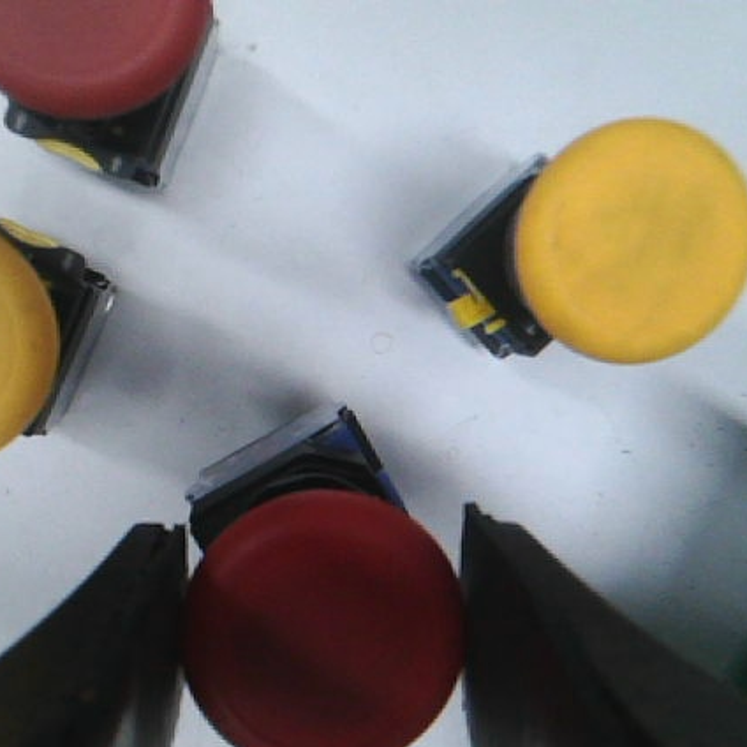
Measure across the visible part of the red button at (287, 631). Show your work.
Physical size ≈ 3.7 cm
Edge pixels: (185, 631), (462, 631)
Size in the image = 462 - 185 = 277 px
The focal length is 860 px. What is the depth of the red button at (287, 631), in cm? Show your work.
Depth = focal length × physical size / size in the image = 860 × 3.7 / 277 = 11.5 cm
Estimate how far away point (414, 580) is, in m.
0.116
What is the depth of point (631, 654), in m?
0.084
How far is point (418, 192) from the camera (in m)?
0.207
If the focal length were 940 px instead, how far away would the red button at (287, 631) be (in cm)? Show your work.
Depth = focal length × physical size / size in the image = 940 × 3.7 / 277 = 12.6 cm
